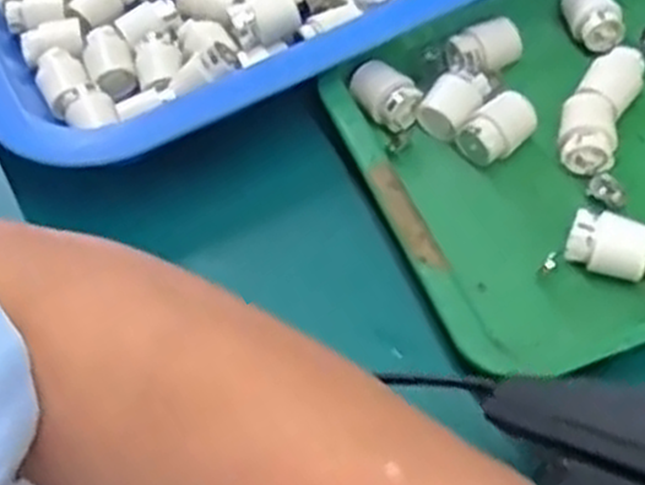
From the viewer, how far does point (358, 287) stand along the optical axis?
355mm

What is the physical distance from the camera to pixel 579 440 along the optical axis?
0.263m

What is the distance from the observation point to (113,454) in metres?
0.259

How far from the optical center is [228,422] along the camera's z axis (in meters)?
0.248

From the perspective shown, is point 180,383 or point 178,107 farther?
point 178,107

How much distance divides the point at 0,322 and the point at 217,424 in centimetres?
5.9

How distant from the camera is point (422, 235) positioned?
1.127 feet

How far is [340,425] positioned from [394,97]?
0.173 metres

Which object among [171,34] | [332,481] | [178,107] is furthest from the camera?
[171,34]

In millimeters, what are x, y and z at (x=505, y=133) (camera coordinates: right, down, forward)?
(70, -42, 369)

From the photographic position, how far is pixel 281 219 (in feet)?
1.252

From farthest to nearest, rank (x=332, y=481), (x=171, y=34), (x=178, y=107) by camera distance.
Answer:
1. (x=171, y=34)
2. (x=178, y=107)
3. (x=332, y=481)

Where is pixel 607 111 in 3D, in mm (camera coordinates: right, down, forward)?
(109, -51, 368)

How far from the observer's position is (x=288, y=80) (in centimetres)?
37.2

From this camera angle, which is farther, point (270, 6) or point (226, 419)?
point (270, 6)

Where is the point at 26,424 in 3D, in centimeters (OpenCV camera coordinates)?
(-7.3, 4.4, 24.4)

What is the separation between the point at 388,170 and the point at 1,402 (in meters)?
0.171

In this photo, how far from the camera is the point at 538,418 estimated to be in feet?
0.880

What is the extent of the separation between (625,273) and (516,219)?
0.156 ft

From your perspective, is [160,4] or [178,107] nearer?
[178,107]

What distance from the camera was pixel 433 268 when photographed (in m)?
0.337

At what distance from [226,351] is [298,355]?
0.022 metres
